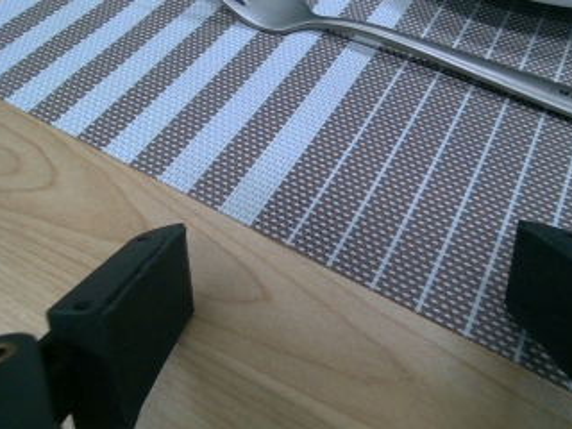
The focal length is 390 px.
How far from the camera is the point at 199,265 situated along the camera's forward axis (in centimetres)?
10.8

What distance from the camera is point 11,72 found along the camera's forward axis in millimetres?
150

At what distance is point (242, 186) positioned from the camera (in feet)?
0.391

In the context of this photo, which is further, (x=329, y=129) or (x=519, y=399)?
(x=329, y=129)

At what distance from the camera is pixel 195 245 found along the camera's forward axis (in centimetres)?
11.1

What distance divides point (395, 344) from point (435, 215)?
3.9cm

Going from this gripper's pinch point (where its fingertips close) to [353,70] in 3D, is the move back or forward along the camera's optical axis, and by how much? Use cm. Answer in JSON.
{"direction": "forward", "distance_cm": 2.9}

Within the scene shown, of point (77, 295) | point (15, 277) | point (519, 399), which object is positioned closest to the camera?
point (77, 295)

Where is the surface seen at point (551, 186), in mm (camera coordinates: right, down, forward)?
(81, -8, 112)

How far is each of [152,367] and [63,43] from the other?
14.1 centimetres

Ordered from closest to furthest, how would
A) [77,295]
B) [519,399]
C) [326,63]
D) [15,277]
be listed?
1. [77,295]
2. [519,399]
3. [15,277]
4. [326,63]

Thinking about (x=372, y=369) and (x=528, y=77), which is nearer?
(x=372, y=369)

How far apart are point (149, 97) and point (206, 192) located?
0.047 meters

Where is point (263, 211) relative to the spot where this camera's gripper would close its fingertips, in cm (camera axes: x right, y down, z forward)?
(-2.4, -0.7, 0.3)

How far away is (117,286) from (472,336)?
81 mm

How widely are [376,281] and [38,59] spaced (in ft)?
0.486

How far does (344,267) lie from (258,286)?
0.077 ft

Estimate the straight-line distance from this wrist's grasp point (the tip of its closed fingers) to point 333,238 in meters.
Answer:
0.005

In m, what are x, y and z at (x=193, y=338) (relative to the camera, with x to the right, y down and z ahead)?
(-0.023, 0.031, 0.099)

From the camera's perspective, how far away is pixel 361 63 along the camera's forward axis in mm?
142

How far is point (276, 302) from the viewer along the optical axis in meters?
0.101

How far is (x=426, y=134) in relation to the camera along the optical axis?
12.4 centimetres

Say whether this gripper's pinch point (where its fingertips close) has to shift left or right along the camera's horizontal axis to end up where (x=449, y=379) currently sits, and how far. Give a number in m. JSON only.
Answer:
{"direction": "right", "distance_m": 0.021}

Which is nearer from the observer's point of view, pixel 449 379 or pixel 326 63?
pixel 449 379

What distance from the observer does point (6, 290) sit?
0.355 feet

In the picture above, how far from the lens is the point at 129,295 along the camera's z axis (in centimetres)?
6.4

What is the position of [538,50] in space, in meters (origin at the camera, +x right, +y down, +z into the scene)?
(0.096, -0.063, 0.140)
